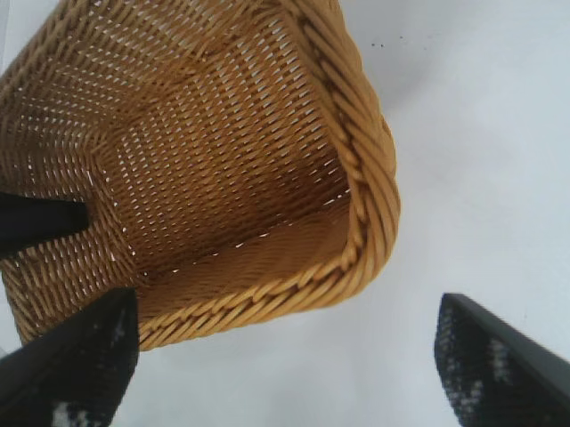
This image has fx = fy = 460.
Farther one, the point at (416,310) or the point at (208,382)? The point at (208,382).
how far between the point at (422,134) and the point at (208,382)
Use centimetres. Approximately 26.7 centimetres.
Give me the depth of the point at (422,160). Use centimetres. Approximately 28.5 centimetres.
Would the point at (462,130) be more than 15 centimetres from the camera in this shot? Yep.
